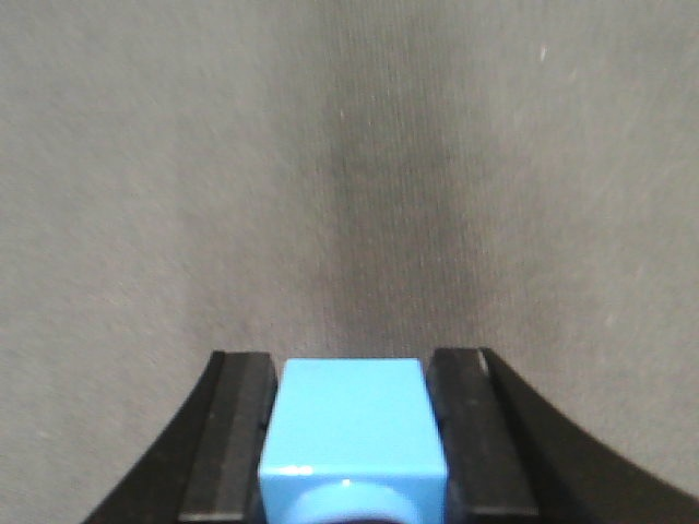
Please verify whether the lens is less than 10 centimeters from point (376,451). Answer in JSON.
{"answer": true}
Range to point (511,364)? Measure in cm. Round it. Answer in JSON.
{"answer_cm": 23}
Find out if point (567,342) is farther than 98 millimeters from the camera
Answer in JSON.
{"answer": true}
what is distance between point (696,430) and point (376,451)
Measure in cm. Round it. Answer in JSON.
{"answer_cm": 20}
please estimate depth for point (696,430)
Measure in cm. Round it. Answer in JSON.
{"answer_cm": 22}
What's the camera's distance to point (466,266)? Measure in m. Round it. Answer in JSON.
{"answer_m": 0.23}
